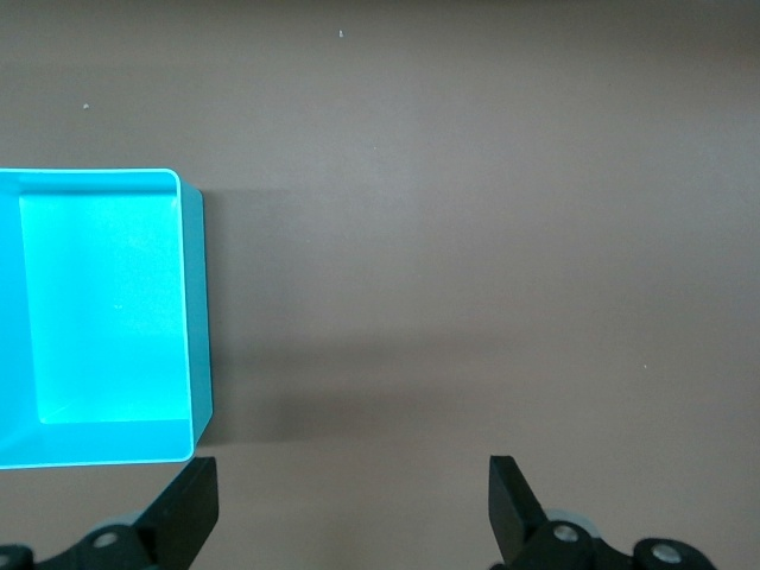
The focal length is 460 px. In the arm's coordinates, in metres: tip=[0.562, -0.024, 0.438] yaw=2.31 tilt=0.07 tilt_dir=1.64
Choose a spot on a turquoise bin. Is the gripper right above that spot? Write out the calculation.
Turquoise bin: at (195, 320)
Going straight down, the gripper lands at: (358, 294)
Error right in the image ≈ -0.190 m
Error up in the image ≈ -0.017 m
Image right, in the arm's axes = (cos(yaw), sin(yaw)) = (cos(2.31), sin(2.31)) = (-0.674, 0.739)
Image up, in the arm's axes = (-sin(yaw), cos(yaw)) = (-0.739, -0.674)
Move = error right × image right + error up × image up = -0.190 × (-0.674, 0.739) + (-0.017) × (-0.739, -0.674) = (0.141, -0.129) m
Goal = tip + move = (0.562, -0.024) + (0.141, -0.129) = (0.703, -0.153) m
Distance to move = √(0.141² + (-0.129)²) = 0.191 m
Lined up (within 0.02 m)? 0.191 ≥ 0.02, so no
